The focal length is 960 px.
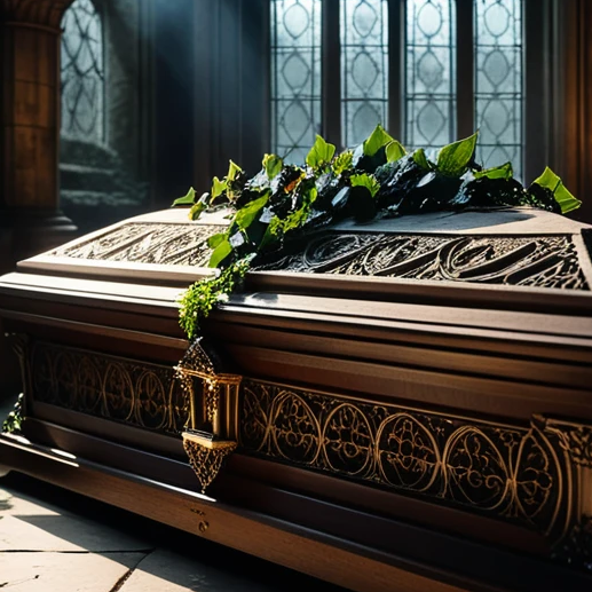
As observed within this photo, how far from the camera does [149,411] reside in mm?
3233

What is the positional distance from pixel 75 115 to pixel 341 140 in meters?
2.35

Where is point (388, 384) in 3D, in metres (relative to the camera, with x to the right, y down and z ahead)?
(0.23, 0.22, 2.42)

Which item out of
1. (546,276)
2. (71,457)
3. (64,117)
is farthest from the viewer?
(64,117)

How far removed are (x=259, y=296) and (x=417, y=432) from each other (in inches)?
25.3

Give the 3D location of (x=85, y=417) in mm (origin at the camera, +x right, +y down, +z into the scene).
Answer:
(-728, 417, 3531)

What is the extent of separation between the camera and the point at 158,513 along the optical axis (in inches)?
122

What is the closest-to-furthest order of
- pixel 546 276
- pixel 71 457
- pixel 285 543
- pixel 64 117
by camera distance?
pixel 546 276 < pixel 285 543 < pixel 71 457 < pixel 64 117

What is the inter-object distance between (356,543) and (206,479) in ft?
1.93

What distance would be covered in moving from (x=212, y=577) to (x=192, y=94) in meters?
6.15

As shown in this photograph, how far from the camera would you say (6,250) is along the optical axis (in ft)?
18.9

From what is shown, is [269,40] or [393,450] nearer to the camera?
[393,450]

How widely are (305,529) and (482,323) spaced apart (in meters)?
0.81

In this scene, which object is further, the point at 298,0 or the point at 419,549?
the point at 298,0

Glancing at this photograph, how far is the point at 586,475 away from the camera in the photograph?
2.03 meters

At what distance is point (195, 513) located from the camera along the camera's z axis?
2946mm

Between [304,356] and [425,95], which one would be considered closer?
[304,356]

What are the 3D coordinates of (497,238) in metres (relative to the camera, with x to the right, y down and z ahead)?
(0.53, -0.15, 2.49)

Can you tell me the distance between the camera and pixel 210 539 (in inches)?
115

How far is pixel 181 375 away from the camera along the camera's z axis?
2896mm

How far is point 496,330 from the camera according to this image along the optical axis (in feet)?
6.94

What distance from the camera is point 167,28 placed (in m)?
8.39

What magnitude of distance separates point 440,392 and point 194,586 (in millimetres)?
915
